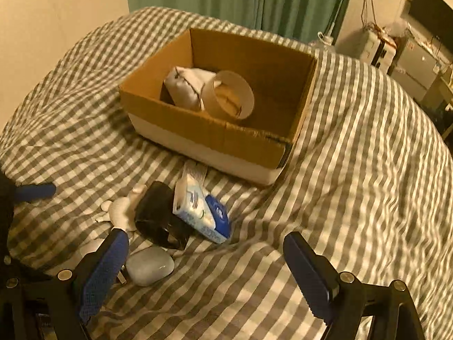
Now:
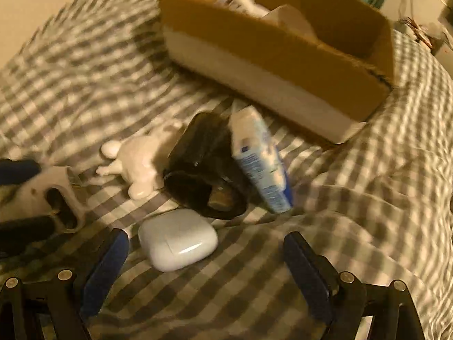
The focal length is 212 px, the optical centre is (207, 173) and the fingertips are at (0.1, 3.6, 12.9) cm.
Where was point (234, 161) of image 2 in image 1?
[174, 215]
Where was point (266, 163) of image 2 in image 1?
[194, 214]
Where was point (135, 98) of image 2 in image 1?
[117, 170]
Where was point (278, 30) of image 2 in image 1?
[200, 118]
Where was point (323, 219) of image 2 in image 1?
[244, 246]
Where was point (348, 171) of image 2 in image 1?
[275, 206]
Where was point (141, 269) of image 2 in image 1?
[128, 286]
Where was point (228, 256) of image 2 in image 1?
[180, 274]
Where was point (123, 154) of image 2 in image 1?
[110, 209]
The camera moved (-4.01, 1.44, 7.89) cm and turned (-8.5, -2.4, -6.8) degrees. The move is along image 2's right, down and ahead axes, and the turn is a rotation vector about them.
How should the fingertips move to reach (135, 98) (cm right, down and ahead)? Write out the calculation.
Match in image 1: (117, 170)
Lens distortion: too large to triangulate
Depth by eye ~ 19.0 cm
Right of the camera ~ -7.0 cm
Down from the camera ~ -7.3 cm
From the fingertips = (right, down, depth) - fingertips = (-7.0, -7.3, 19.0) - (0.1, 3.6, 12.9) = (-7.1, -10.9, 6.1) cm
Would closing now pinch that exact spot? no
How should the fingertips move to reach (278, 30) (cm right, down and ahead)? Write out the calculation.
Match in image 1: (200, 118)
Lens distortion: too large to triangulate
Depth by eye ~ 11.6 cm
Right of the camera ~ 4.9 cm
Down from the camera ~ -9.9 cm
From the fingertips = (right, down, depth) - fingertips = (4.9, -9.9, 11.6) - (0.1, 3.6, 12.9) = (4.8, -13.5, -1.3) cm
Would closing now pinch that exact spot? no
